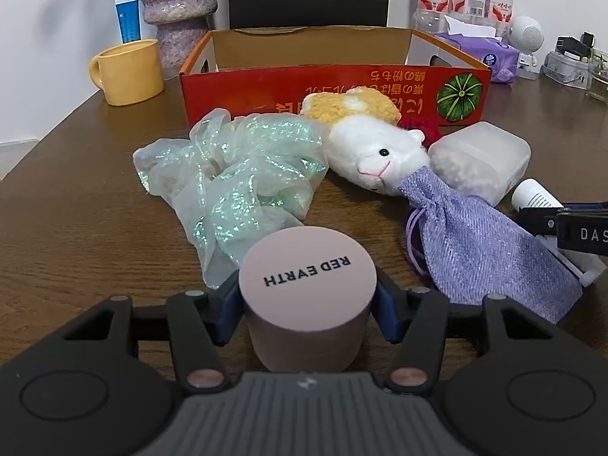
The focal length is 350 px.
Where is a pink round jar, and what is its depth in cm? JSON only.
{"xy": [306, 289], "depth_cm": 12.3}
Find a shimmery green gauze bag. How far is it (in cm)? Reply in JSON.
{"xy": [237, 181], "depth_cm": 19.6}
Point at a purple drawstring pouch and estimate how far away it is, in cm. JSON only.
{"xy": [484, 246], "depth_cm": 19.2}
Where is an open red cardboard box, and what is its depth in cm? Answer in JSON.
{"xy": [265, 86], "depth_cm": 31.5}
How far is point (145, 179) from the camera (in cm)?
25.0
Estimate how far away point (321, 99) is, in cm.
27.5
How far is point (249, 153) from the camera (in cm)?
22.2
